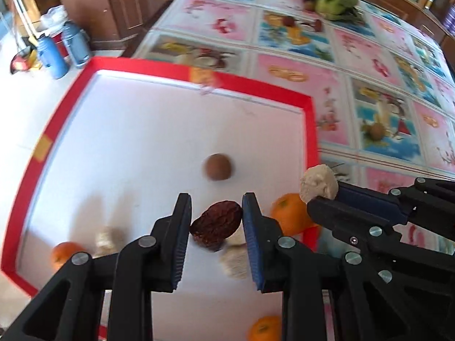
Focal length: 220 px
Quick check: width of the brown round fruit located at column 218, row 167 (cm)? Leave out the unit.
2.3
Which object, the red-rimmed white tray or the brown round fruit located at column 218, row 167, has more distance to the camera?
red-rimmed white tray
